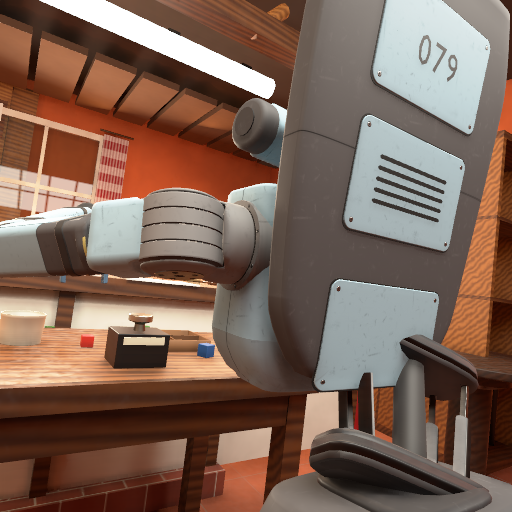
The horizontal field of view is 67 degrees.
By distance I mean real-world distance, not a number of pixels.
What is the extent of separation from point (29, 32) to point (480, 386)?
172.13 inches

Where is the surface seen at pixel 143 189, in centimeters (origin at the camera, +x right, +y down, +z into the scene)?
(-160.0, -94.6, 544.3)

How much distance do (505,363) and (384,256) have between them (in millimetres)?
2361

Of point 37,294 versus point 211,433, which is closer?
point 211,433

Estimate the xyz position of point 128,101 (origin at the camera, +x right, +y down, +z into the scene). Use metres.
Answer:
(-1.476, -1.789, 4.432)

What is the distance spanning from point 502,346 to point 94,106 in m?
5.01

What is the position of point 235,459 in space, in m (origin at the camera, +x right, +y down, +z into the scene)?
(-0.114, 1.130, 2.126)

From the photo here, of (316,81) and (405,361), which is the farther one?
(405,361)

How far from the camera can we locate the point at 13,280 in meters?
1.49

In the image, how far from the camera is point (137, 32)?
2.94 m

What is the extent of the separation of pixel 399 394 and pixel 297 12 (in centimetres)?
316.9

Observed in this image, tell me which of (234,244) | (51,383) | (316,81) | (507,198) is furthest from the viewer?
(507,198)

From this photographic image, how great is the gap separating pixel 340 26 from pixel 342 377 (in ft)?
1.48

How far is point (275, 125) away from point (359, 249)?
247 mm

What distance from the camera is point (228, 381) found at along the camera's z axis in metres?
1.02

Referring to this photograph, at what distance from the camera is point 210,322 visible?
202.9 centimetres

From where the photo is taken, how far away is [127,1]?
10.057ft

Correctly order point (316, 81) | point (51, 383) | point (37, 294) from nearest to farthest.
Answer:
point (316, 81) → point (51, 383) → point (37, 294)

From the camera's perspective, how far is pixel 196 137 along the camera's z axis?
534.7 cm

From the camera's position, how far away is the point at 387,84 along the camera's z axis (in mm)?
510

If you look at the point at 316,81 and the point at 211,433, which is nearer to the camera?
the point at 316,81

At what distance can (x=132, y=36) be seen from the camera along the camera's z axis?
2.96m

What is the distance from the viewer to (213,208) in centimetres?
50.7
